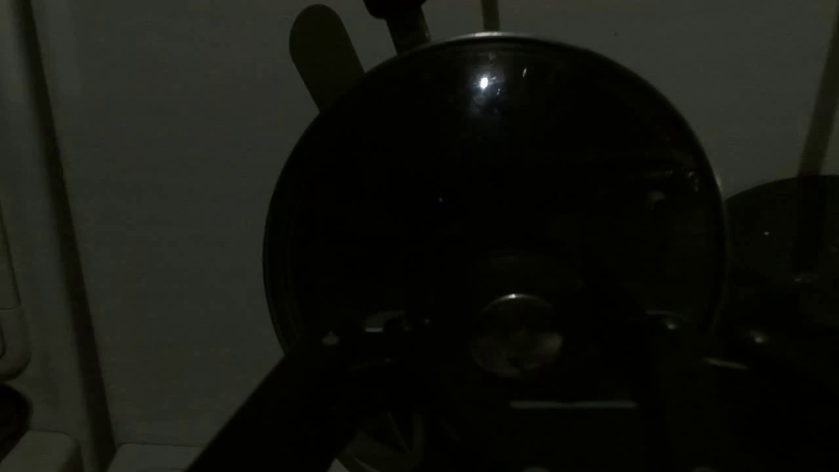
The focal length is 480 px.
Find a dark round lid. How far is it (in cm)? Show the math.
Position in the image: (502, 148)
Endpoints: (273, 197), (711, 171)
Apparent size = sqrt((711 - 273)^2 + (197 - 171)^2) = 439 px
Physical size: about 17.9 cm
Depth = focal length * physical size / apparent size = 480 * 17.9 / 439 = 19.6 cm
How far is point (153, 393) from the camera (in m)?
0.38
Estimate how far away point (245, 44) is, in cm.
29.2
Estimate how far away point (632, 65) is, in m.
0.29
